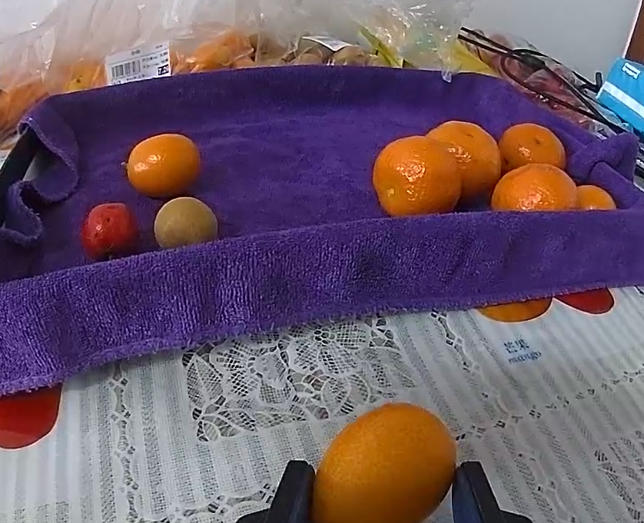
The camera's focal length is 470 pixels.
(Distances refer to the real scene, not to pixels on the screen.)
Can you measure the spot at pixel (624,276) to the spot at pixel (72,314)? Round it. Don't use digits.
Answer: Twenty-four centimetres.
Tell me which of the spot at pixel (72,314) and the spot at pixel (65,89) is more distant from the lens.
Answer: The spot at pixel (65,89).
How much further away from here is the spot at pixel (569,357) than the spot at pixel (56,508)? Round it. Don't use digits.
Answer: Six centimetres.
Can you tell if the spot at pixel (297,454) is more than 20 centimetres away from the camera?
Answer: No.
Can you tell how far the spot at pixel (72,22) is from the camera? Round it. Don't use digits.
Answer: Twenty-six centimetres.
